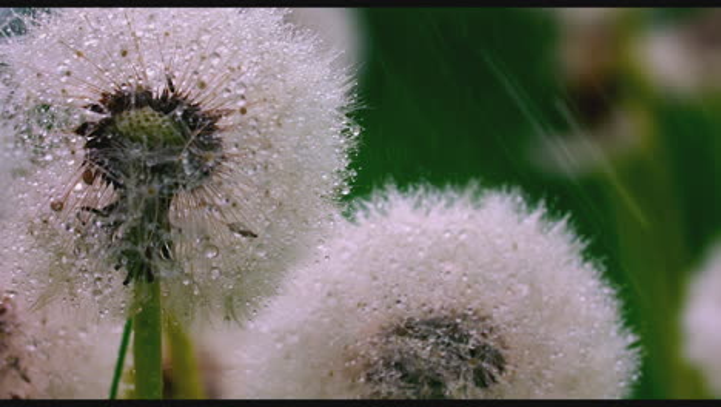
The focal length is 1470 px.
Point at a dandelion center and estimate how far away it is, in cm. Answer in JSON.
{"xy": [433, 358], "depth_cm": 16.7}
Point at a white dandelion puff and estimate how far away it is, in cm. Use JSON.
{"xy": [441, 309], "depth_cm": 16.9}
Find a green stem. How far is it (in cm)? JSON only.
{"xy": [148, 341], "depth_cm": 15.1}
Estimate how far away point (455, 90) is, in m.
0.18
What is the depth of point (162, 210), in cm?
15.0
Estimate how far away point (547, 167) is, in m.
0.19
